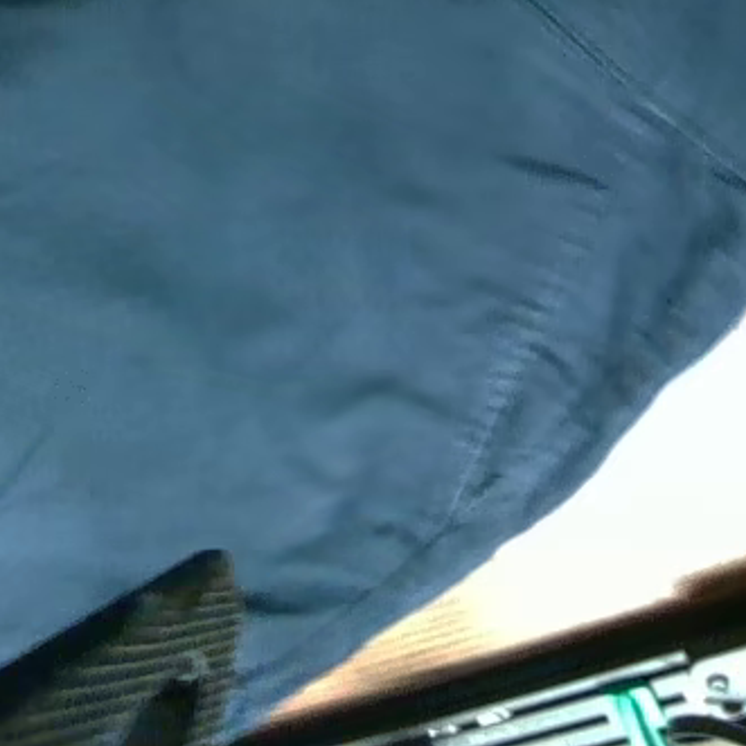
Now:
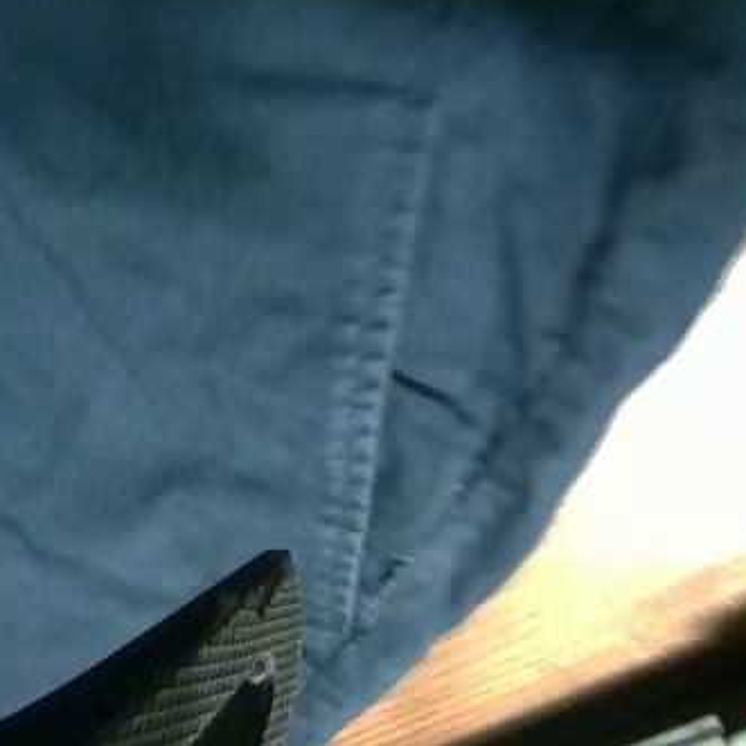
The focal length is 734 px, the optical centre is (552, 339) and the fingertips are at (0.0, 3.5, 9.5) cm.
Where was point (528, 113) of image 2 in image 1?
[653, 200]
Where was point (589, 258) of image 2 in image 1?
[670, 288]
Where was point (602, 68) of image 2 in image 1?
[698, 182]
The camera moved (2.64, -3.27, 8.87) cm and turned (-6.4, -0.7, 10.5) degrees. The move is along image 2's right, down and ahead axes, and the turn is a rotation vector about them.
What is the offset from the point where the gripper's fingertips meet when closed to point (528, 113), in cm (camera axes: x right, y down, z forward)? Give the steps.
Match in image 1: (653, 200)
Lens distortion: small
With the camera's turn undone = (653, 200) rotated by (6.4, 0.7, -10.5) degrees = (630, 95)
Disparity in x = 630 - 528 = 102 px
Pixels from centre = 630 - 552 = 78 px
Depth = (focal length · move right - pixels from centre · move ahead) / disparity = (734 · 2.64 - 78 · 8.87) / 102 = (1937.76 - 691.86) / 102 = 1245.9 / 102 = 12.2 cm
Right of the camera = (x - centre x) · depth / focal length = (528 - 552) · 12.2 / 734 = -0.4 cm
Down from the camera = (y - centre y) · depth / focal length = (113 - 339) · 12.2 / 734 = -3.8 cm
From the fingertips = (right, down, depth) - fingertips = (-0.4, -3.8, 12.2) - (0.0, 3.5, 9.5) = (-0.4, -7.3, 2.7) cm
Between the fingers? no
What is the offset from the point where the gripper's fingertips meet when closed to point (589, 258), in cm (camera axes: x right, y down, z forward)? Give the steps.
Match in image 1: (670, 288)
Lens distortion: small
With the camera's turn undone = (670, 288) rotated by (6.4, 0.7, -10.5) degrees = (662, 183)
Disparity in y = 183 - 258 = -75 px
Pixels from centre = 183 - 339 = -156 px
Depth = (focal length · move down - pixels from centre · move ahead) / disparity = (734 · (-3.27) - (-156) · 8.87) / (-75) = (-2400.18 - (-1383.72)) / (-75) = -1016.46 / (-75) = 13.6 cm
Right of the camera = (x - centre x) · depth / focal length = (589 - 552) · 13.6 / 734 = 0.7 cm
Down from the camera = (y - centre y) · depth / focal length = (258 - 339) · 13.6 / 734 = -1.5 cm
From the fingertips = (right, down, depth) - fingertips = (0.7, -1.5, 13.6) - (0.0, 3.5, 9.5) = (0.7, -5.0, 4.1) cm
Between the fingers? no
